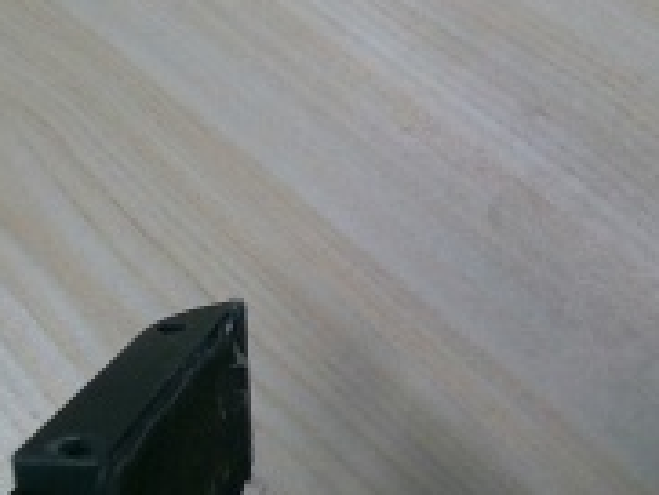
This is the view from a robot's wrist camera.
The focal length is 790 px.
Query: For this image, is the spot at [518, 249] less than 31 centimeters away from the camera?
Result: Yep
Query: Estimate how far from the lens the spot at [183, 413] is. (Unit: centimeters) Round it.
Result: Maybe 8 centimeters.
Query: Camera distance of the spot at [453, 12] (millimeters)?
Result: That's 155 millimeters.
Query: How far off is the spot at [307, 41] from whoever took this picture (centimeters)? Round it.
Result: 16 centimeters, roughly.
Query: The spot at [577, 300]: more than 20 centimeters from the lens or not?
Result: Nope
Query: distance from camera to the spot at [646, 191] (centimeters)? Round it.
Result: It's roughly 13 centimeters from the lens.
